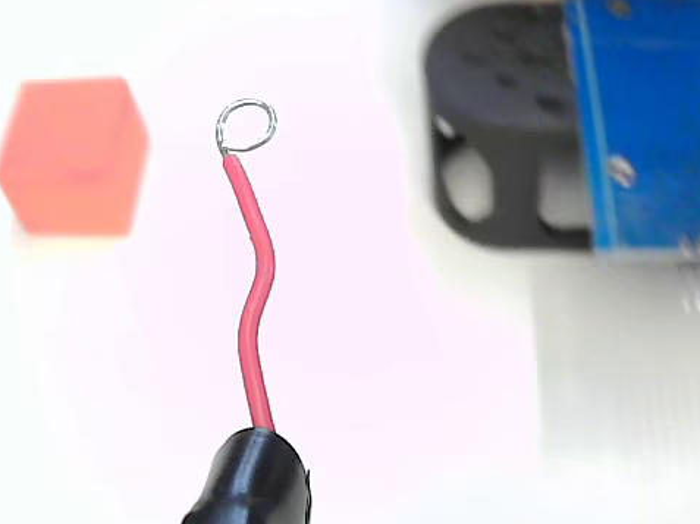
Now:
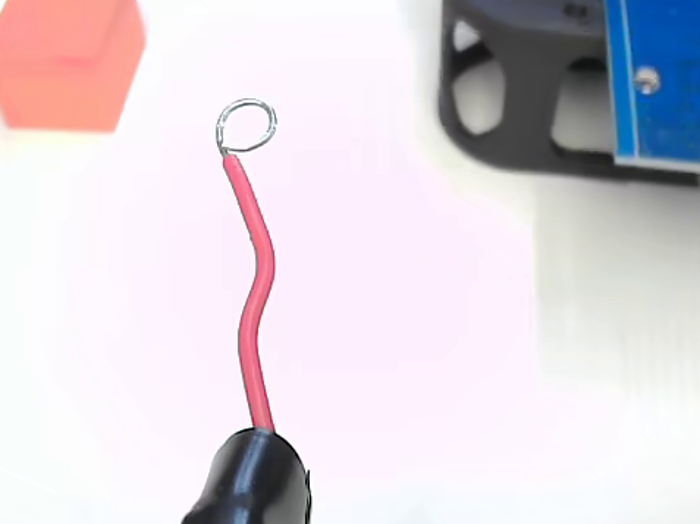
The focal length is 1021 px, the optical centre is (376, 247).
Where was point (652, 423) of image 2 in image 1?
[643, 483]
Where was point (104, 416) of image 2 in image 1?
[141, 507]
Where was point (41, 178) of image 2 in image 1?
[63, 283]
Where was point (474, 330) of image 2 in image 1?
[475, 409]
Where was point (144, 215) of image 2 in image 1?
[162, 315]
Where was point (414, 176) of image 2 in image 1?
[412, 264]
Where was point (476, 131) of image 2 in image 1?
[469, 217]
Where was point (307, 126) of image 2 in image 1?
[309, 220]
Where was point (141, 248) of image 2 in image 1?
[162, 348]
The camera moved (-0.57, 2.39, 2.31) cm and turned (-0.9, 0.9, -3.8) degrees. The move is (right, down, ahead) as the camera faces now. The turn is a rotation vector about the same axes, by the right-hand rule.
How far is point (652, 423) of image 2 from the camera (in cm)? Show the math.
Match in image 1: (643, 483)
Lens distortion: too large to triangulate
Depth by eye ≈ 28.0 cm
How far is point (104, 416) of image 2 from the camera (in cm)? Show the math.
Match in image 1: (141, 507)
Lens distortion: too large to triangulate
Depth by eye ≈ 28.6 cm
